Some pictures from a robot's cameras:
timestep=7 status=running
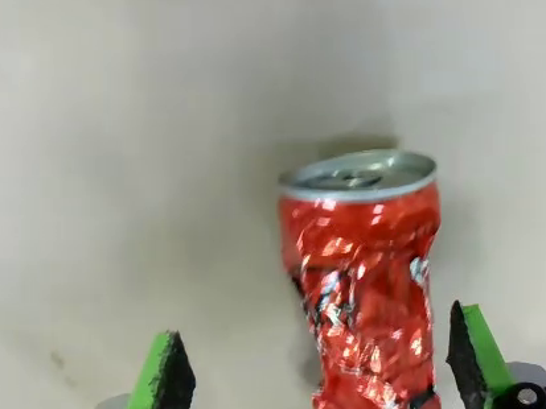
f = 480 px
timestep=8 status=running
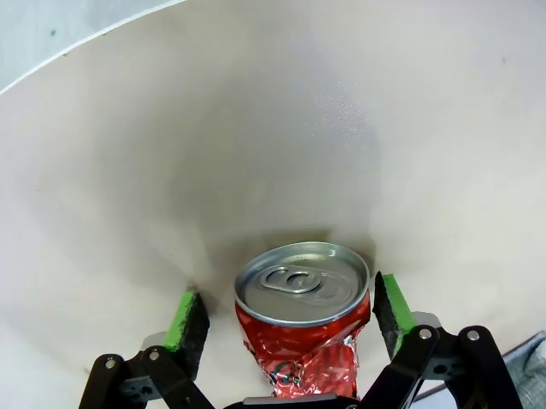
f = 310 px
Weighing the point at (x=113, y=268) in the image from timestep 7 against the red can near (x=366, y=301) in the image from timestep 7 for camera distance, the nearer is the red can near (x=366, y=301) in the image from timestep 7.
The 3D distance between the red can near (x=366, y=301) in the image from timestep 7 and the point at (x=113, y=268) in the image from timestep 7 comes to 10.9 cm.
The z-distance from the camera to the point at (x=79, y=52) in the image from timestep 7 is 16.8 cm.
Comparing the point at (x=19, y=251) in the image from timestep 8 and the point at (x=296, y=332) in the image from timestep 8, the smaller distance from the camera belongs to the point at (x=296, y=332) in the image from timestep 8.
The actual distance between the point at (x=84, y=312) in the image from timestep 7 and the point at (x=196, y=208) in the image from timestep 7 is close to 7.6 cm.
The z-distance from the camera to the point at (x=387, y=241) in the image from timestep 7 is 13.8 cm.
